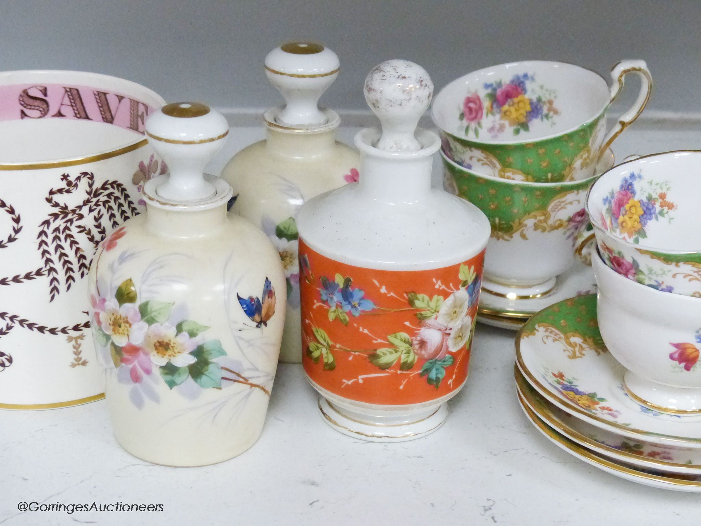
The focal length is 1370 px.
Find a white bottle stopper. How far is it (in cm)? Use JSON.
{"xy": [186, 147], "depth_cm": 55.6}
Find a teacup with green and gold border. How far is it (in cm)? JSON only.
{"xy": [534, 119], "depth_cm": 75.0}
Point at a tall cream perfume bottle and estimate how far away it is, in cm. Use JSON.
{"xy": [186, 307], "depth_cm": 56.4}
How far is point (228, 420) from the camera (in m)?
0.591
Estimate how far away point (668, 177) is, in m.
0.644
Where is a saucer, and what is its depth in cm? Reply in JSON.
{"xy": [533, 305], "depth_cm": 70.0}
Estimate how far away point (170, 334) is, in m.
0.567
